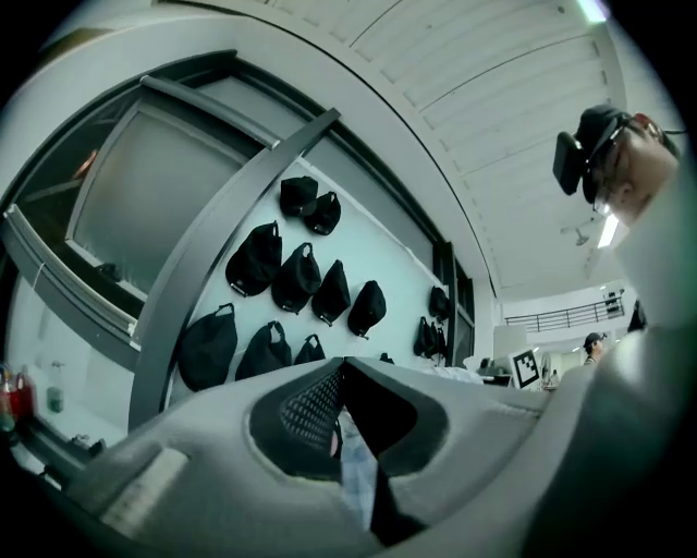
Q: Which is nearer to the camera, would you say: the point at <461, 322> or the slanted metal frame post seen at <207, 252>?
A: The slanted metal frame post seen at <207, 252>
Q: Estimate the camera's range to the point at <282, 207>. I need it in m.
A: 0.613 meters
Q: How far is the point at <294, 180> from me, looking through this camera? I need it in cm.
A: 59.6 centimeters
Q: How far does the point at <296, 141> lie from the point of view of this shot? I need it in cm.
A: 59.5 centimeters
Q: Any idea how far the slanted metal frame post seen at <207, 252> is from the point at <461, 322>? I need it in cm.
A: 217.8 centimeters
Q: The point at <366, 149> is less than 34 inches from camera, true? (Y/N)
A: N
